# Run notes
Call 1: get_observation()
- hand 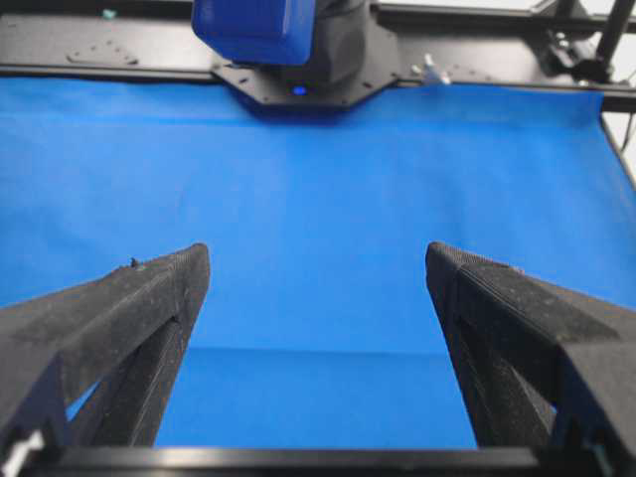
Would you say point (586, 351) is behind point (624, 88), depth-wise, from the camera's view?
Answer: no
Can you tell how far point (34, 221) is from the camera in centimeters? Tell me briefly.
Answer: I'd say 53.9cm.
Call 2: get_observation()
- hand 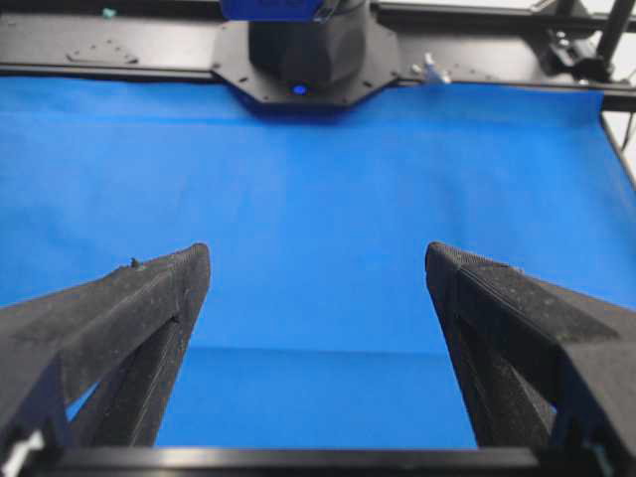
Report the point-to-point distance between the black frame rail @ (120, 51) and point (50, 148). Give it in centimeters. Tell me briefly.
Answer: Somewhere around 17.9cm.
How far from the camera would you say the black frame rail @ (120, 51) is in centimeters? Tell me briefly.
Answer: About 71.9cm.
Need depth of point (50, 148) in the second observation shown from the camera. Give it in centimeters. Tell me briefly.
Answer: Maybe 59.8cm.
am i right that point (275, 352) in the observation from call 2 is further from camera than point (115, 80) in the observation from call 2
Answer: no
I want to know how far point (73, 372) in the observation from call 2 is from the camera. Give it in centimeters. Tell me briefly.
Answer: Roughly 9.4cm from the viewpoint.
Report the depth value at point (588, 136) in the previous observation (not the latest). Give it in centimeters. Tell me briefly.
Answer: Point (588, 136) in the previous observation (not the latest) sits about 64.7cm away.
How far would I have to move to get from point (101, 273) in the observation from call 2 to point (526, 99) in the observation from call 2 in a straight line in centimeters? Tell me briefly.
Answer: Best guess: 44.8cm.
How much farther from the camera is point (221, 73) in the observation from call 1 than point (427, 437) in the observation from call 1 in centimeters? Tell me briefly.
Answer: About 23.2cm.
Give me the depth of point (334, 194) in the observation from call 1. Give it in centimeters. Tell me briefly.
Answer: 57.3cm or so.
